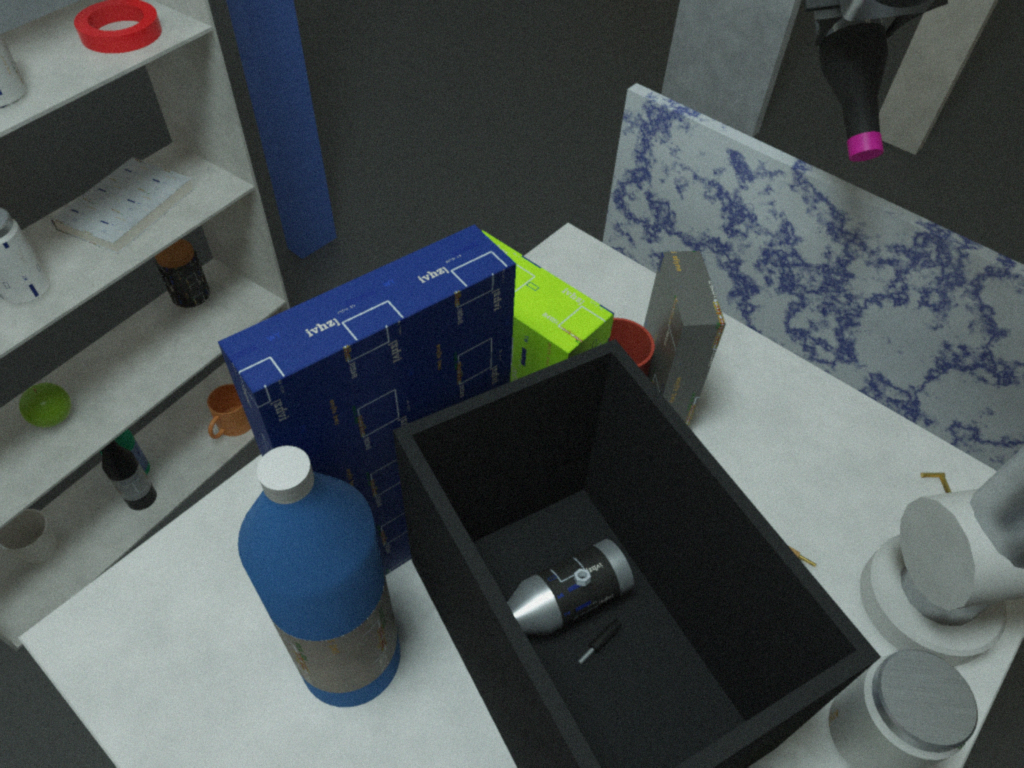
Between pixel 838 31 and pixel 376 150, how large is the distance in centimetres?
187.2

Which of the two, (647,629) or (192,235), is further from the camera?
(192,235)

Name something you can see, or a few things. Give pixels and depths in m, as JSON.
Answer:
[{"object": "bottle", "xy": [857, 80], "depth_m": 0.733}]

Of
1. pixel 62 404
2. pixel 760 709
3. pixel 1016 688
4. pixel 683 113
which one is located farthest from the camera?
pixel 1016 688

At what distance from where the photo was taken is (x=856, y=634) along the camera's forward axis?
1.632ft

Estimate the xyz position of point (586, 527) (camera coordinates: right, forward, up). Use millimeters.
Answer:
(75, 782, -144)

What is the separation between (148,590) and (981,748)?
1.41 metres

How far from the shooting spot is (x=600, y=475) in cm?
75.6

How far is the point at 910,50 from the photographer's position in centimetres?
232.6

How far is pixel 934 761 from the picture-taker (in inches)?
22.99

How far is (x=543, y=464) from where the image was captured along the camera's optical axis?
723 mm

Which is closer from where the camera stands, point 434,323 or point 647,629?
point 434,323

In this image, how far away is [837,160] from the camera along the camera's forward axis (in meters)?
2.47

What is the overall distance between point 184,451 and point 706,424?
125.0cm

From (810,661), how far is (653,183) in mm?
724

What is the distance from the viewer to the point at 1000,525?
58.8 cm

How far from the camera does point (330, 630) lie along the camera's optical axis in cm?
53.8

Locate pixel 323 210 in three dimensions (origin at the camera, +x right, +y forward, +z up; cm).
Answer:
(-49.6, 205.6, 45.6)
